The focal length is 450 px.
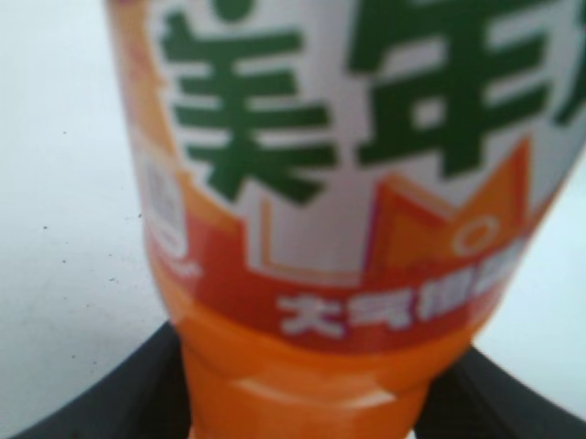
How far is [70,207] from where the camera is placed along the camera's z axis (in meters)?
0.219

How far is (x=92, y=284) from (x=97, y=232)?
0.089ft

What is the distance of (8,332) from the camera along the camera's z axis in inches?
7.17

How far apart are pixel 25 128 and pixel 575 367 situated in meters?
0.287

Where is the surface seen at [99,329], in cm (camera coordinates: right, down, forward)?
(-7.8, 5.0, 18.3)

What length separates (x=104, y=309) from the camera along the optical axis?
189 mm

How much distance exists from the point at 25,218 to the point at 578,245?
0.264m

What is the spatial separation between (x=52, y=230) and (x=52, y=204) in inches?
0.61

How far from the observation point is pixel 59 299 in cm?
19.1

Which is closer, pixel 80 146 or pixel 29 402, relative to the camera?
pixel 29 402

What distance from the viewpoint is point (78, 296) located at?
0.192 m

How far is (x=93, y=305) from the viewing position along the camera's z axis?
0.189m

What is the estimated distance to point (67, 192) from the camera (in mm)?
223

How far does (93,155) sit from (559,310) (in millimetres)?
238

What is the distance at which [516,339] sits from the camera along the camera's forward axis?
19.9 cm

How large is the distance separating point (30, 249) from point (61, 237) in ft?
0.045

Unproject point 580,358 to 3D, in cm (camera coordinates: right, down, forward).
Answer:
(12.3, 6.6, 19.4)

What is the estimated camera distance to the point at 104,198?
223 mm

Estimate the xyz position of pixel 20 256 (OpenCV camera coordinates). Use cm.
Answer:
(-12.2, 2.3, 20.3)
